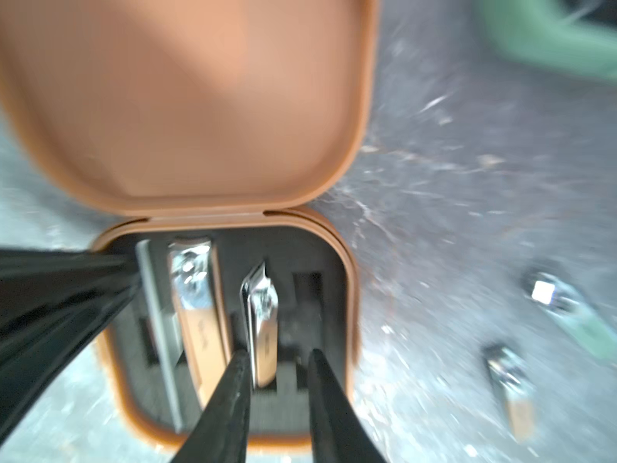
How much more depth does the point at <540, 370> have than the point at <344, 24>, in m?
Answer: 0.051
Give the depth of the point at <241, 381> relative to the camera. Give it in m.
Answer: 0.077
Estimate the camera's range to the point at <313, 147>. Give it in m.
Answer: 0.103
camera to the point at <182, 205> distance pls
Give it in m.
Answer: 0.104
depth from camera for the point at <457, 85>
Give it in m.
Answer: 0.104
what is distance of the point at <499, 62> to the camera
Give it in m.
Answer: 0.104
